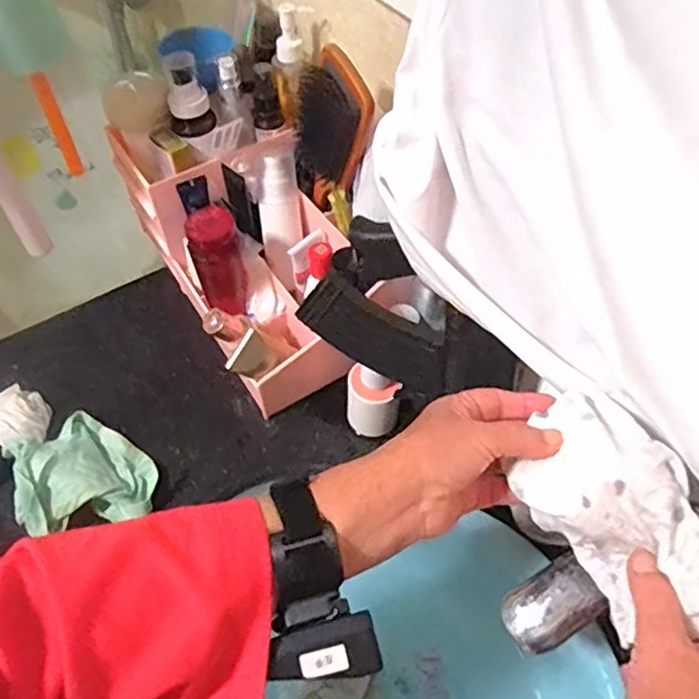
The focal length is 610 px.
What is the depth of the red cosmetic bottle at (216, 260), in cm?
62.0
